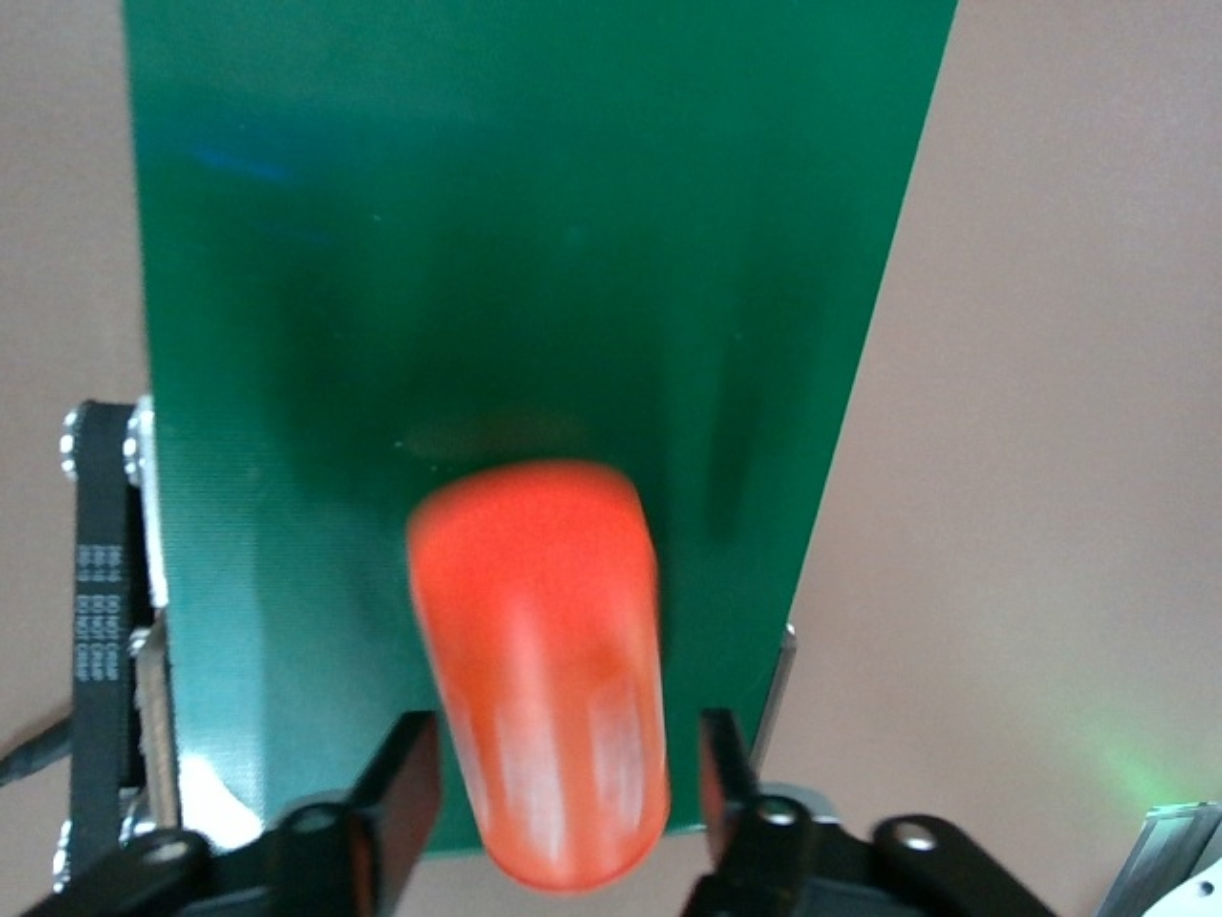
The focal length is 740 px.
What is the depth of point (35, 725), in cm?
23.3
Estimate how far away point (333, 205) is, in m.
0.135
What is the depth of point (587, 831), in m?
0.139
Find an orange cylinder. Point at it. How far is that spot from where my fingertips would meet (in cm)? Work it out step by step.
Where the fingertips would meet: pixel (570, 746), depth ~ 16.4 cm
Orange cylinder: pixel (531, 564), depth ~ 13.3 cm
Forward = object depth - fingertip depth = 13.3 - 16.4 = -3.1 cm
Right of the fingertips ~ -0.5 cm
Down from the fingertips ~ -4.5 cm
Total distance = sqrt(forward**2 + right**2 + down**2) = sqrt((-3.1)**2 + (-0.5)**2 + (-4.5)**2) = 5.5 cm
